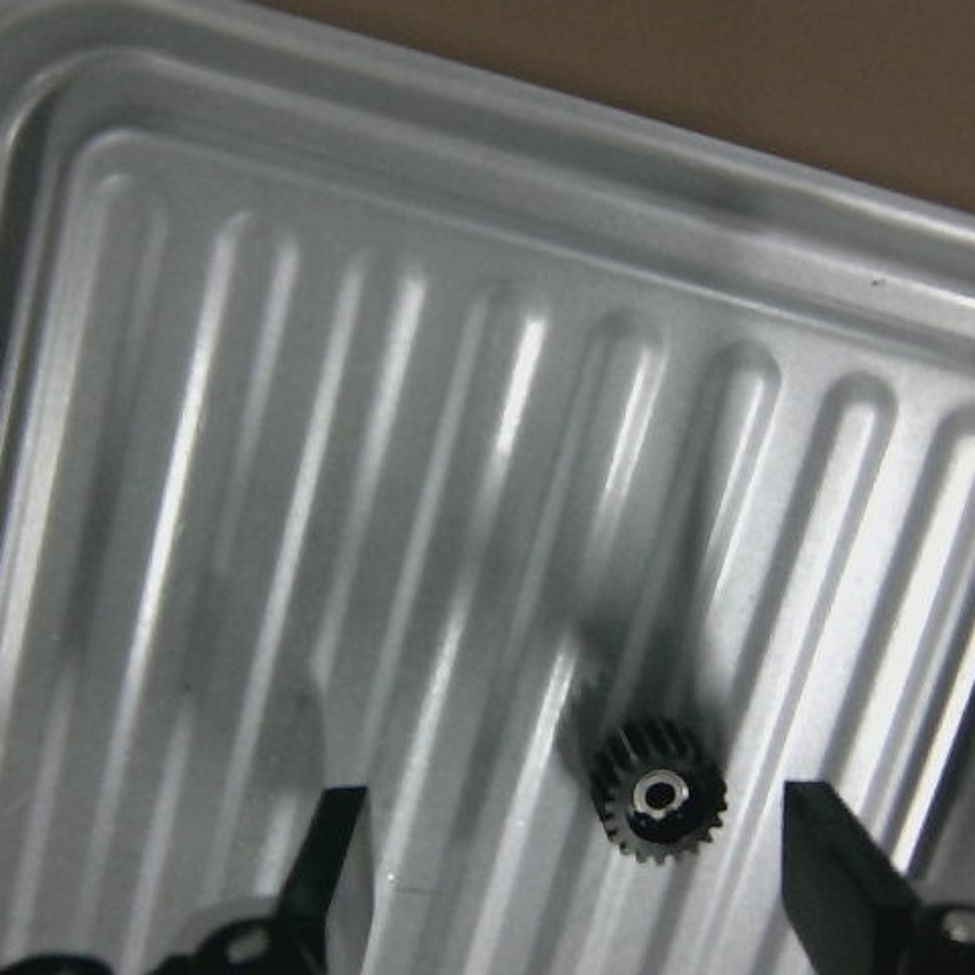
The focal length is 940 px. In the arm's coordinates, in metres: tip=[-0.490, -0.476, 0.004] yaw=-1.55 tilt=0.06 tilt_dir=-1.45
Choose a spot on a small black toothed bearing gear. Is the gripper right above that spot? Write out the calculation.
Small black toothed bearing gear: pixel (659, 791)
Going straight down, the gripper lands at: (569, 815)
Error right in the picture: about 0.014 m
Error up in the picture: about 0.008 m
Picture right, in the arm's axes = (cos(yaw), sin(yaw)) = (cos(-1.55), sin(-1.55)) = (0.021, -1.000)
Picture up, in the arm's axes = (-sin(yaw), cos(yaw)) = (1.000, 0.021)
Move = error right * picture right + error up * picture up = 0.014 * (0.021, -1.000) + 0.008 * (1.000, 0.021) = (0.008, -0.014) m
New position = tip + move = (-0.490, -0.476) + (0.008, -0.014) = (-0.482, -0.490) m
Distance to move = sqrt(0.008^2 + (-0.014)^2) = 0.016 m
Lined up (within 0.02 m)? 0.016 < 0.02, so yes
